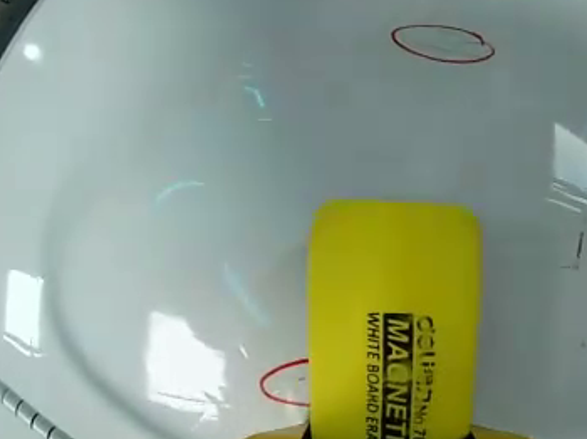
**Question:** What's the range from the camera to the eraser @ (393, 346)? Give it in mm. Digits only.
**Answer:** 80

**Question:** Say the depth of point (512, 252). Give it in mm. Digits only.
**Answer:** 113

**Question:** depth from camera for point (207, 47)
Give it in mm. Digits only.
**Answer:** 163

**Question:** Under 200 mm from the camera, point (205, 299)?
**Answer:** Yes

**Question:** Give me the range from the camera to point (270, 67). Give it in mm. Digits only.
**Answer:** 151

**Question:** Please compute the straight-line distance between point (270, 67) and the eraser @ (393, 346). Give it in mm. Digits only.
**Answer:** 128

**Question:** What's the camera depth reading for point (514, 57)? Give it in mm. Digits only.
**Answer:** 133

